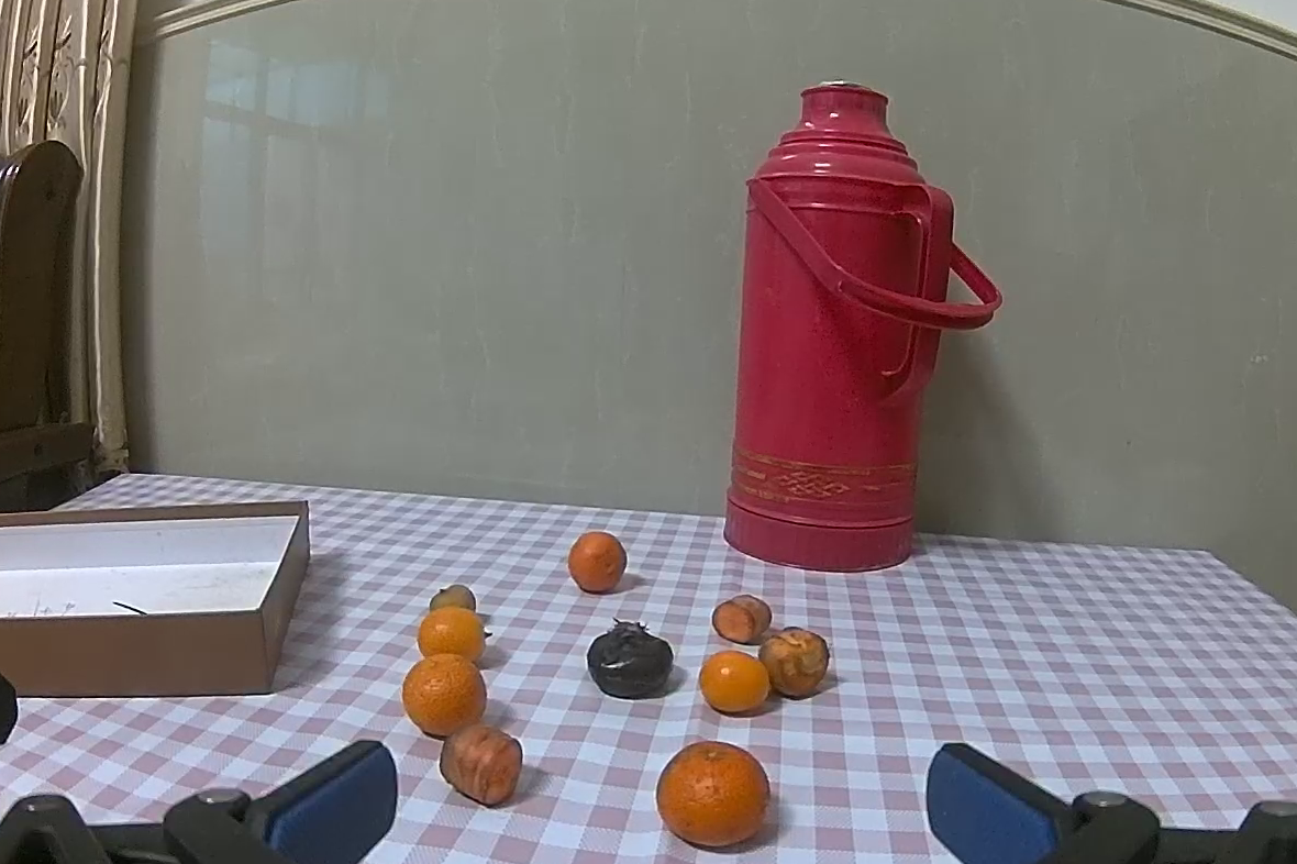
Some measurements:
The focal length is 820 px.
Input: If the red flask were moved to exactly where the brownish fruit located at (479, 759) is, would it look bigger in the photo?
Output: Yes.
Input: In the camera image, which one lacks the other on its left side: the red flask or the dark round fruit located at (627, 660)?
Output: The dark round fruit.
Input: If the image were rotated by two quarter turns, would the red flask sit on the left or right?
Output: Left.
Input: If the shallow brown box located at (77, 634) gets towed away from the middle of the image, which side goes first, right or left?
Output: Left.
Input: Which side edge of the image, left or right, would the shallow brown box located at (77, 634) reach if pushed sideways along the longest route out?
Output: Right.
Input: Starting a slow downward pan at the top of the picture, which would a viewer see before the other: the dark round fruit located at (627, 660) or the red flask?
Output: The red flask.
